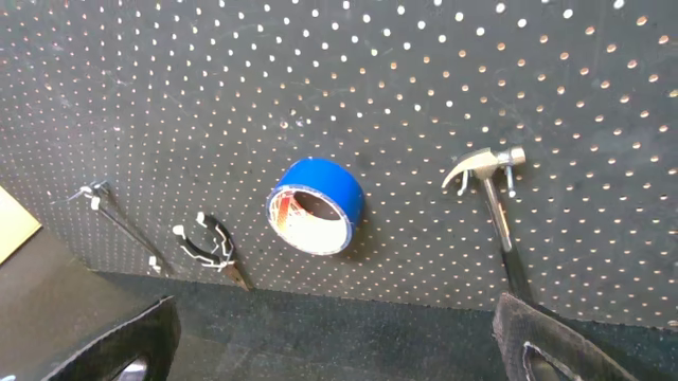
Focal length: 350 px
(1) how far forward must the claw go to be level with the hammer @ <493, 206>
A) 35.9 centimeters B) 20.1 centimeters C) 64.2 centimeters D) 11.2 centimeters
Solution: B)
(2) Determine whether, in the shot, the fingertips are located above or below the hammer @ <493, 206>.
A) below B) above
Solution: A)
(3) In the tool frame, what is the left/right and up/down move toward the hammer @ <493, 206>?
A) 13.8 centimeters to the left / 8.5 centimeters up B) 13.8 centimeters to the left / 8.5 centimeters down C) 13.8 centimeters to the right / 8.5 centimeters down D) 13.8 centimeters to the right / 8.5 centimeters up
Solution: C)
